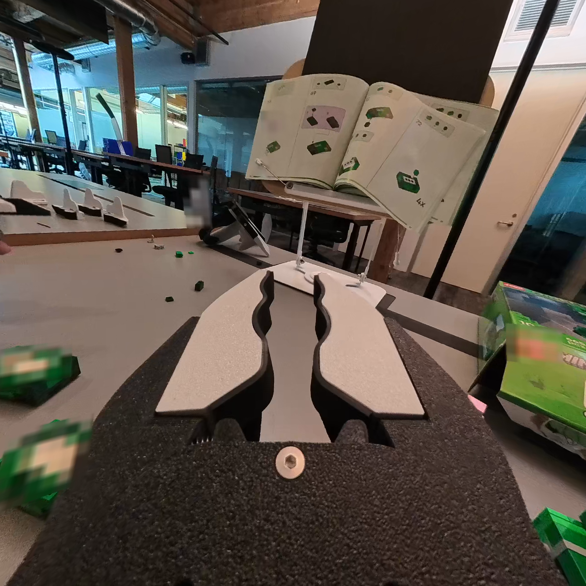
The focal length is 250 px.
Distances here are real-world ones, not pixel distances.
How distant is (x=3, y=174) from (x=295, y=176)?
50.68 inches

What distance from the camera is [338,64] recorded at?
41.1cm

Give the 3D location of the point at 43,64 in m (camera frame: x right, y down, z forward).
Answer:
(-4.921, -4.500, 4.843)

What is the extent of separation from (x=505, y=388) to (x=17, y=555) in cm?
31.8

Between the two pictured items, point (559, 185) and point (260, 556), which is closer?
point (260, 556)

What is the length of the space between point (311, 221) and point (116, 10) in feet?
14.762

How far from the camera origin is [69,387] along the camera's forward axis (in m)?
0.185

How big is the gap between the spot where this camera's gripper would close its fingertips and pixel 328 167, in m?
0.329

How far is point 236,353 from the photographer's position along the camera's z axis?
0.078 metres

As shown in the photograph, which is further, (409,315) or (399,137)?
(409,315)

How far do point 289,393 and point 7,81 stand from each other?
806.6 cm

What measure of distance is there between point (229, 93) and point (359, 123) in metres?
5.639

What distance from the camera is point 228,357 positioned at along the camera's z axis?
0.253ft

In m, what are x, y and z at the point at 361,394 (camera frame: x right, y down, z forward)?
(0.019, 0.027, 0.067)

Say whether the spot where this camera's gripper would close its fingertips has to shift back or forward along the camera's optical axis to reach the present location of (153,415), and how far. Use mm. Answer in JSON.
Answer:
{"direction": "back", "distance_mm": 82}

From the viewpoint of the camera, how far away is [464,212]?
1.260 meters

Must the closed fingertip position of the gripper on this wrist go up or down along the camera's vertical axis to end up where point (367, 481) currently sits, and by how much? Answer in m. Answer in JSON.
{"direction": "down", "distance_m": 0.045}

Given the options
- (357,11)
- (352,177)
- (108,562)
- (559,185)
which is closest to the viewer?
(108,562)

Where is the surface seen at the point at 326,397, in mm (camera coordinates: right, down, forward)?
(10, 30, 70)

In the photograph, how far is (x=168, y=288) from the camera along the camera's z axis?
1.179 feet

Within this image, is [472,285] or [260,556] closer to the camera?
[260,556]

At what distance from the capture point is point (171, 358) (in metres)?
0.076

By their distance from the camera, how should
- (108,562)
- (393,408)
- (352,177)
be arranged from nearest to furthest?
(108,562), (393,408), (352,177)

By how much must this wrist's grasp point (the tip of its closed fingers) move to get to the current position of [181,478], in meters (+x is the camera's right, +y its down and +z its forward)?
(-0.022, 0.045, -0.096)

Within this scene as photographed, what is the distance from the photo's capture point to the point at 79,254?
0.412m

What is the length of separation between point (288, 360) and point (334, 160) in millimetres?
329

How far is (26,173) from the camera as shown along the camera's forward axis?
1.104 m
